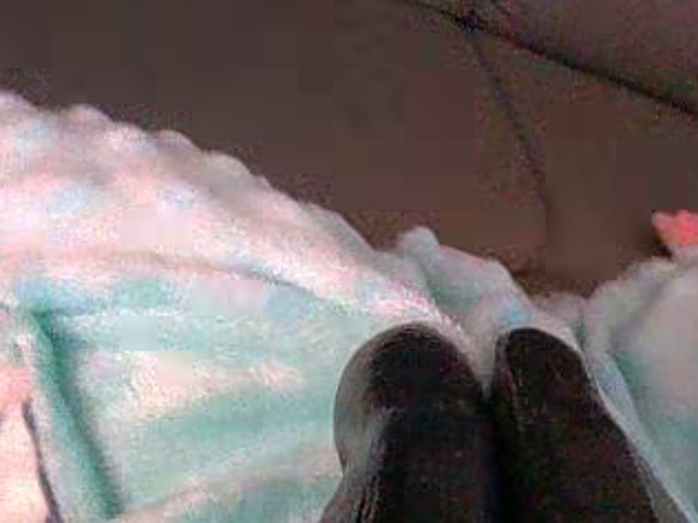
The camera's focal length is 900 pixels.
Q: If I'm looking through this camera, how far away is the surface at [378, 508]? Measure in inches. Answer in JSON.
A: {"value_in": 2.6}
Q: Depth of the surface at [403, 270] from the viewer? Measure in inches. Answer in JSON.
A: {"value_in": 5.4}
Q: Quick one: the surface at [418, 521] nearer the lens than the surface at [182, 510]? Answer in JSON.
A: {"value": true}
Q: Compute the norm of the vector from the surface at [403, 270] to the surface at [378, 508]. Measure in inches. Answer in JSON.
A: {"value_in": 2.9}
